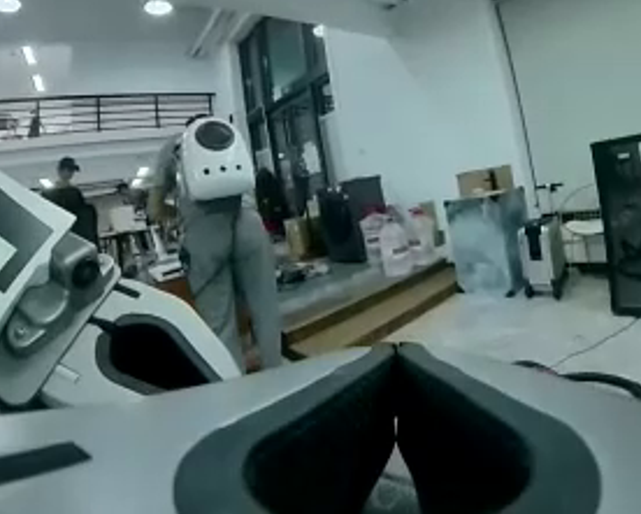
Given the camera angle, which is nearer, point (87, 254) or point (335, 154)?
point (87, 254)

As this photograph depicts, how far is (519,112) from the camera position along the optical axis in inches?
102.01

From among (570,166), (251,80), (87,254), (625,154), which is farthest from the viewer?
(251,80)

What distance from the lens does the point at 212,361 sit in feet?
0.68

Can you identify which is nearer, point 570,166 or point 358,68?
point 570,166

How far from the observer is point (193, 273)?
1.68 metres

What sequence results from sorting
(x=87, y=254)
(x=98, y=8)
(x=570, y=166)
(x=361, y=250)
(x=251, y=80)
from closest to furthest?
(x=87, y=254) < (x=570, y=166) < (x=361, y=250) < (x=98, y=8) < (x=251, y=80)

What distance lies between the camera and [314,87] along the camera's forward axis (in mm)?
5184

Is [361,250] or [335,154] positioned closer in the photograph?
[361,250]

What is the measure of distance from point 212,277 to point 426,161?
2611 millimetres

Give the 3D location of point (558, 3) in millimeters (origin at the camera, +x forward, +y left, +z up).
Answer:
(1970, -1963, 2088)

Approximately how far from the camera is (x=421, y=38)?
118.71 inches

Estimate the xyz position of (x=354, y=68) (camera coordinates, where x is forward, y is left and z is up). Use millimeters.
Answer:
(3955, -359, 2352)

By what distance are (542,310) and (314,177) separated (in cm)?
430.0

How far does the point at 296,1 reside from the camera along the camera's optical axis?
252.8 cm

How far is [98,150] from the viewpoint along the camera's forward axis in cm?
664.8

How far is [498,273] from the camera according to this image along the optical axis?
251.6 cm

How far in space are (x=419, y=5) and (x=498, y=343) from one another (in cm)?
321.9

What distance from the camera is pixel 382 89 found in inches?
144.28

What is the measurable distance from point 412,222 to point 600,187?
6.242ft

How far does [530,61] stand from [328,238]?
279.2 cm

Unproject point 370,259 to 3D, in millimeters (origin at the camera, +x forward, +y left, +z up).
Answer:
(3486, -490, -31)

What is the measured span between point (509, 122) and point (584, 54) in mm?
880
